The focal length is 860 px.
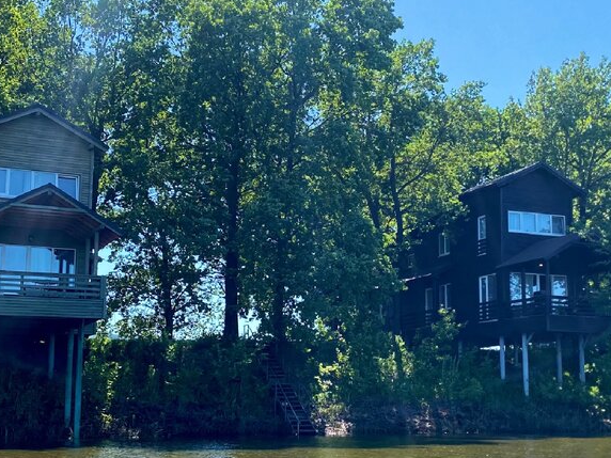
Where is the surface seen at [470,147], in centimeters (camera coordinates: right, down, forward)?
(875, -428, 4559)

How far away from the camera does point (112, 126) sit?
39230 millimetres

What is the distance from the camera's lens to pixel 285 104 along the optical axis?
39.3 m

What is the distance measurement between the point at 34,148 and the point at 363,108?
1572 cm

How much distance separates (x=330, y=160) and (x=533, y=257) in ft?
33.3

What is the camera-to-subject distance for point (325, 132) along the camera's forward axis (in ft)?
129

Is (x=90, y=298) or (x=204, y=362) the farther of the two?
(x=204, y=362)

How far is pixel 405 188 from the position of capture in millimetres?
45387

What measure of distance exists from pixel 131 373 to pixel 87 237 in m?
5.37

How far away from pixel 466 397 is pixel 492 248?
9457 millimetres

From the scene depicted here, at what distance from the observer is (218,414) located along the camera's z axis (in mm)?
31433

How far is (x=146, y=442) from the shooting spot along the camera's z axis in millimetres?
27698

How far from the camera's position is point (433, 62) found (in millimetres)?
43896

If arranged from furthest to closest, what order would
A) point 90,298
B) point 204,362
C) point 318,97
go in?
point 318,97, point 204,362, point 90,298

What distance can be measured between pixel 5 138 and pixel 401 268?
22.8 meters

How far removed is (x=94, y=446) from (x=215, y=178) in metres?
15.4

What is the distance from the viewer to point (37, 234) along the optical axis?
29783mm

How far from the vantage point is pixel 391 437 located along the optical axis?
29572mm

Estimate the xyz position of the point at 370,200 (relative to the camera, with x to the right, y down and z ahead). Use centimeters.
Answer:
(334, -146, 4433)

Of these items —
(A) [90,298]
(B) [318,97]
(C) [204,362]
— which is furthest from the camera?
(B) [318,97]

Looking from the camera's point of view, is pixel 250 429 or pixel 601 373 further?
pixel 601 373

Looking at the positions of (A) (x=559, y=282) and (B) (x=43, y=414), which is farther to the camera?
(A) (x=559, y=282)

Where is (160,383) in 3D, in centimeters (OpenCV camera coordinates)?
(-531, 570, 3164)
